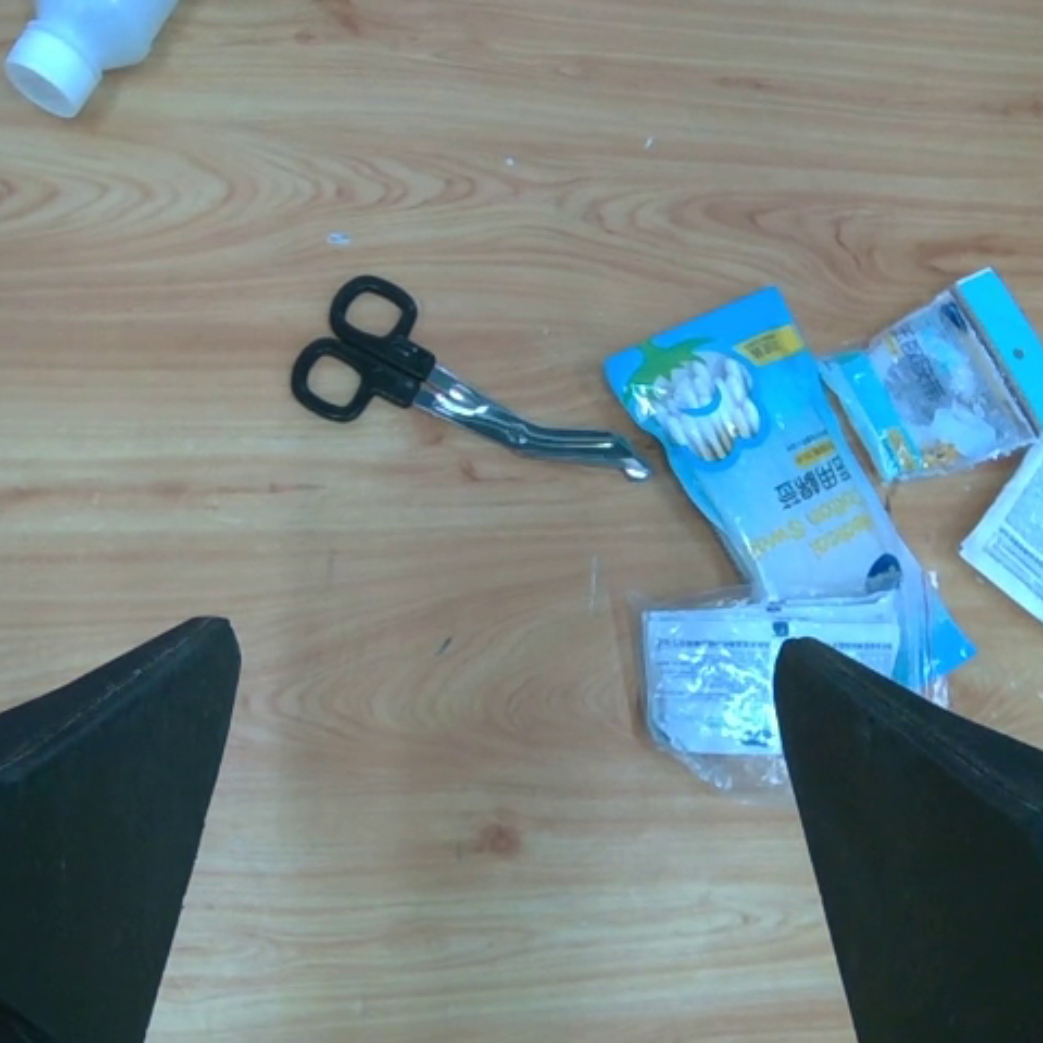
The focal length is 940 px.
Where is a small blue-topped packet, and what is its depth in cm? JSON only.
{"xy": [952, 392], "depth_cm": 39.4}
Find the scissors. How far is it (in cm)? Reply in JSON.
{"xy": [403, 374], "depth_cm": 37.3}
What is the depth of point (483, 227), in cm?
39.5
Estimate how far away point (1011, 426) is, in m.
0.40
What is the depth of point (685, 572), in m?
0.38
